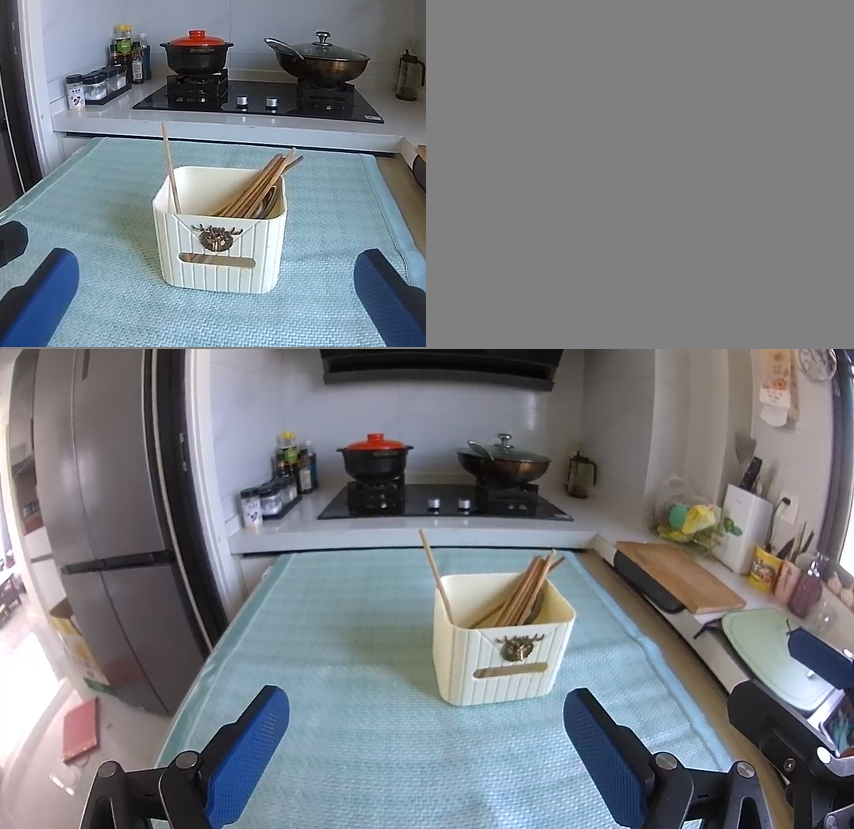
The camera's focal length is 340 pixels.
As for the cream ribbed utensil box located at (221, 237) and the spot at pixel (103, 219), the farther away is the spot at pixel (103, 219).
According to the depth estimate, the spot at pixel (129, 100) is 110.4 cm from the camera.
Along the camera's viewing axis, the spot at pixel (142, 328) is 38.1 cm out.
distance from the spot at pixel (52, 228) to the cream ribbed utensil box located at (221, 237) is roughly 34.8 cm
